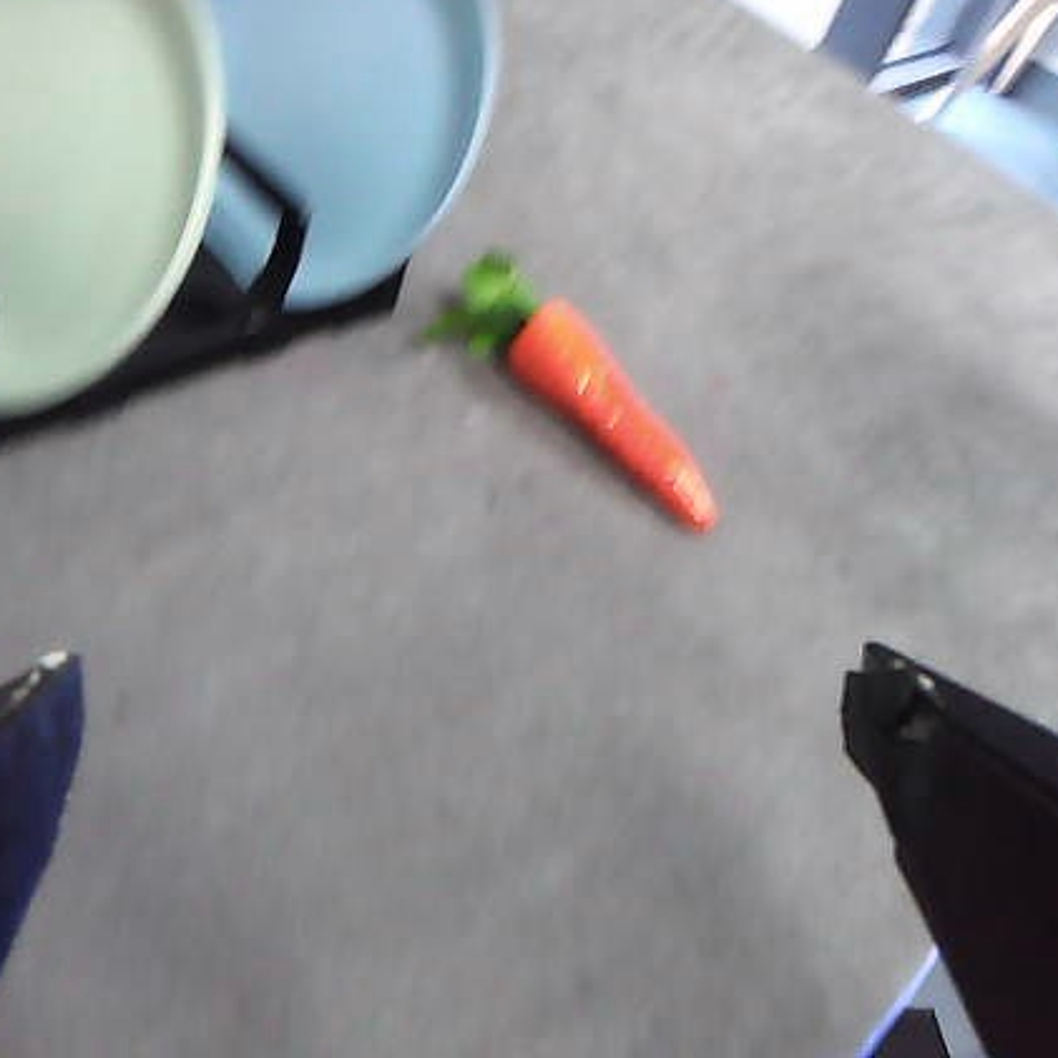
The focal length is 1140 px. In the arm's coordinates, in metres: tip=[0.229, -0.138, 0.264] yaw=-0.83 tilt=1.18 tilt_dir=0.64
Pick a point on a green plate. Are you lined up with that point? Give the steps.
Green plate: at (46, 104)
Going straight down, the gripper lands: below the picture
Offset right in the picture ≈ -0.148 m
Offset up in the picture ≈ 0.378 m
Picture right, in the arm's axes = (cos(yaw), sin(yaw)) = (cos(-0.83), sin(-0.83)) = (0.675, -0.738)
Picture up, in the arm's axes = (-sin(yaw), cos(yaw)) = (0.738, 0.675)
Move = offset right × picture right + offset up × picture up = -0.148 × (0.675, -0.738) + 0.378 × (0.738, 0.675) = (0.179, 0.364) m
Goal = tip + move = (0.229, -0.138) + (0.179, 0.364) = (0.408, 0.226) m
Distance to move = √(0.179² + 0.364²) = 0.406 m
Lined up (within 0.02 m)? 0.406 ≥ 0.02, so no
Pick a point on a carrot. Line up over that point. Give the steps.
Carrot: at (544, 340)
Going straight down, the gripper lands: below the picture
Offset right in the picture ≈ 0.091 m
Offset up in the picture ≈ 0.372 m
Picture right, in the arm's axes = (cos(yaw), sin(yaw)) = (cos(-0.83), sin(-0.83)) = (0.675, -0.738)
Picture up, in the arm's axes = (-sin(yaw), cos(yaw)) = (0.738, 0.675)
Move = offset right × picture right + offset up × picture up = 0.091 × (0.675, -0.738) + 0.372 × (0.738, 0.675) = (0.336, 0.184) m
Goal = tip + move = (0.229, -0.138) + (0.336, 0.184) = (0.565, 0.046) m
Distance to move = √(0.336² + 0.184²) = 0.383 m
Lined up before the move (within 0.02 m)? 0.383 ≥ 0.02, so no
